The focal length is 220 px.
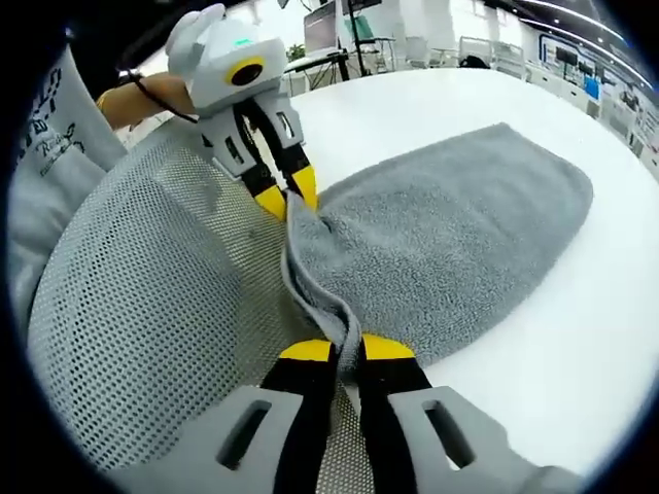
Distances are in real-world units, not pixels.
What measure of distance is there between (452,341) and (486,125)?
1.166 ft

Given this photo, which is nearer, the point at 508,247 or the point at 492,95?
the point at 508,247

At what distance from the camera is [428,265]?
136 mm

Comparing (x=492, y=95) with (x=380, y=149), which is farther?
(x=492, y=95)

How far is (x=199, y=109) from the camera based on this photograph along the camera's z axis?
114 millimetres

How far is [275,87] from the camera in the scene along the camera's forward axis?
0.491ft

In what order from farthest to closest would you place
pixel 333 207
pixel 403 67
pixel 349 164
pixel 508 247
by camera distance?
pixel 403 67
pixel 349 164
pixel 333 207
pixel 508 247

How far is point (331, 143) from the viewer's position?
0.310 metres

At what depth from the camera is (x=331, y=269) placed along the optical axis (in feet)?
0.478

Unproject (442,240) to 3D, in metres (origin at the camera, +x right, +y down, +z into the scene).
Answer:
(0.074, 0.000, 0.147)

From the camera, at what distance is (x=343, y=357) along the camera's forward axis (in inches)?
3.79

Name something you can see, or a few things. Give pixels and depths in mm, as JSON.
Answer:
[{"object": "towel", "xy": [454, 226], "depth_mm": 153}]

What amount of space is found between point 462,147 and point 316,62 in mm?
708

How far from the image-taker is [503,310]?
10.9 centimetres

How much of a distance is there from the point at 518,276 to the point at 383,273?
0.102 meters

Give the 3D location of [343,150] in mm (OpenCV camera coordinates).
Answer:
(3, -124, 286)

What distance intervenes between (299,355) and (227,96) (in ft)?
0.563

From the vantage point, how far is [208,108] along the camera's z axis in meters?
0.119
